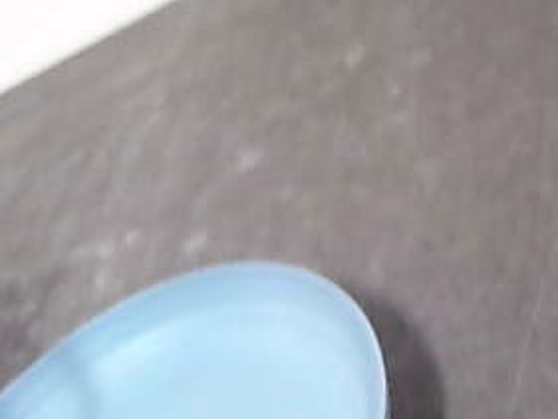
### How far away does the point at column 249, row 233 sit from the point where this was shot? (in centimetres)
Approx. 42.0cm.

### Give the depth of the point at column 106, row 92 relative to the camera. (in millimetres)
Approx. 683mm.

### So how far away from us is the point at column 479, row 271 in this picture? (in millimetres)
Approx. 319mm.

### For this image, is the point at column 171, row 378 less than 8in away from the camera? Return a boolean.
False

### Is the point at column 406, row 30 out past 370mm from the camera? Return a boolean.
True

